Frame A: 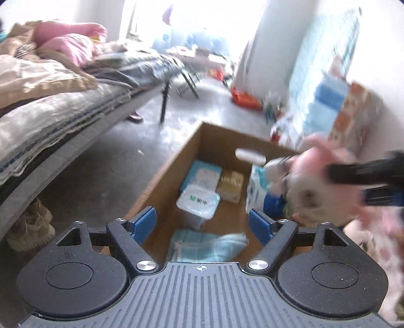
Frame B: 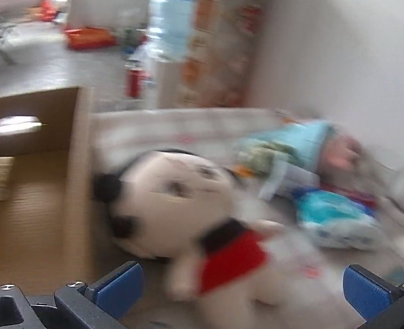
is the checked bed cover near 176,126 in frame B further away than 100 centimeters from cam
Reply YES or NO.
NO

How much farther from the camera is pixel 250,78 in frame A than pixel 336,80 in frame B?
161.1 centimeters

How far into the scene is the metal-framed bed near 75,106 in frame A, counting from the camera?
41.7 centimeters

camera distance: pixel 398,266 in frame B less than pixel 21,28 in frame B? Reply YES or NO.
YES

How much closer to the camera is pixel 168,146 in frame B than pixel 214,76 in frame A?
262.3 centimeters

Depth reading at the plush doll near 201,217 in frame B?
28.3 centimeters

